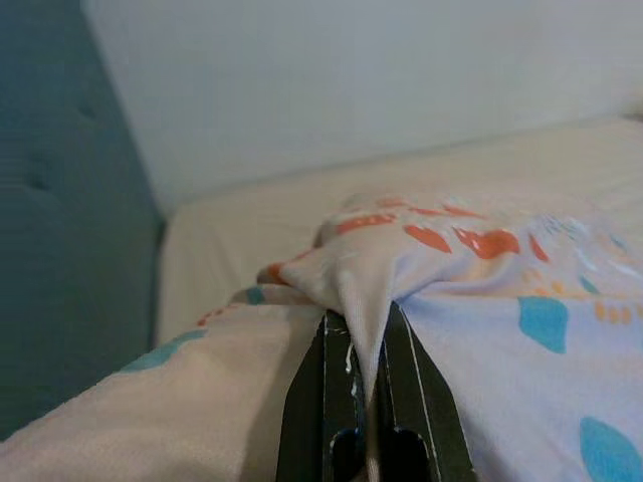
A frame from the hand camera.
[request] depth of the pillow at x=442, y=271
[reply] 11.7 centimetres
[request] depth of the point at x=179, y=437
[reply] 9.3 centimetres
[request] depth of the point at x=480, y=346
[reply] 10.9 centimetres
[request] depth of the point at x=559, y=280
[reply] 15.9 centimetres
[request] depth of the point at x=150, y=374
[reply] 11.5 centimetres
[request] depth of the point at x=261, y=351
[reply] 10.0 centimetres
